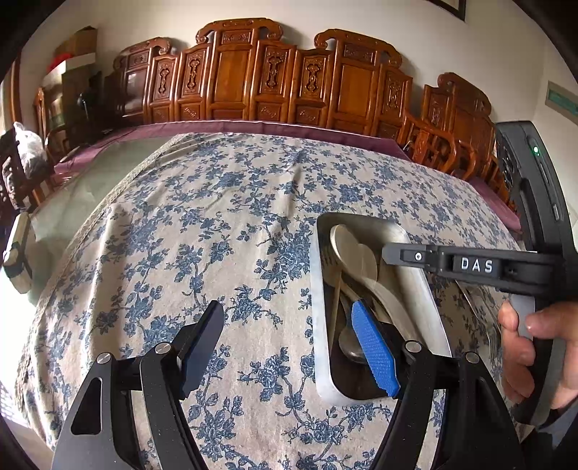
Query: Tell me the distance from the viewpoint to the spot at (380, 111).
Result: Around 40.8 inches
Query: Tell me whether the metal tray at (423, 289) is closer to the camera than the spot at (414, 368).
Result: No
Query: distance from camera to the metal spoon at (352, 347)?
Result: Around 7.4 inches
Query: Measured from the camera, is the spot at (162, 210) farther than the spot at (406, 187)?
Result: No
